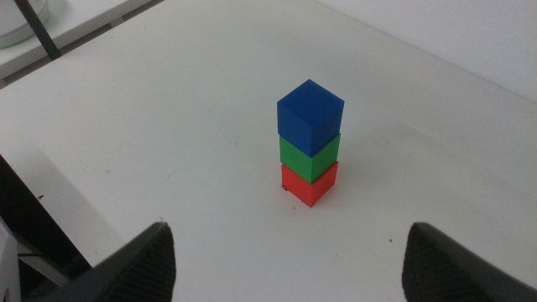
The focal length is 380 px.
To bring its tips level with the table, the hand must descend 31.1 cm.
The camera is 42.4 cm above the table.
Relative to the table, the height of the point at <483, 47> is 6.0 cm.
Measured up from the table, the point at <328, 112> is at 15.1 cm.
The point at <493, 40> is 7.7 cm above the table.
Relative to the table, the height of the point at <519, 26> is 11.1 cm.
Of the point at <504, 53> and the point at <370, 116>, the point at <370, 116> is lower.
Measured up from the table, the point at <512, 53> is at 6.9 cm.
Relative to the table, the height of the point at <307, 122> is 15.0 cm.
